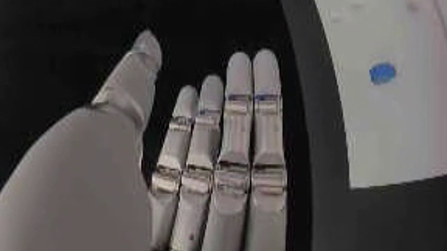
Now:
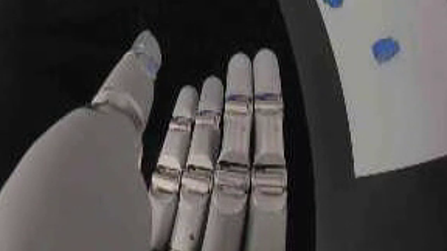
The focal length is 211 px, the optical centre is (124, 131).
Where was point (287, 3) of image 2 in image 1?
[287, 12]
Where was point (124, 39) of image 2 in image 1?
[126, 39]
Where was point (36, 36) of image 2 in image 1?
[40, 32]
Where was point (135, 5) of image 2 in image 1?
[138, 4]
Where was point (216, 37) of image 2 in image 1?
[217, 39]
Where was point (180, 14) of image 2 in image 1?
[183, 14]
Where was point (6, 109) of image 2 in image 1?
[10, 104]
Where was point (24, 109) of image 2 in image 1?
[27, 105]
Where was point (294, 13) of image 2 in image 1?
[292, 21]
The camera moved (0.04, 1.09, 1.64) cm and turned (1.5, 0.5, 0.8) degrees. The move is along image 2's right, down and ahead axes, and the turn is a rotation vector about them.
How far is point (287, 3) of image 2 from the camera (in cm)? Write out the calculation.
Same point in image 1: (287, 12)
Lens distortion: too large to triangulate
Estimated depth: about 26.6 cm
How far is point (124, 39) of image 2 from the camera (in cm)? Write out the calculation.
Same point in image 1: (126, 39)
Lens distortion: too large to triangulate
Estimated depth: about 69.1 cm
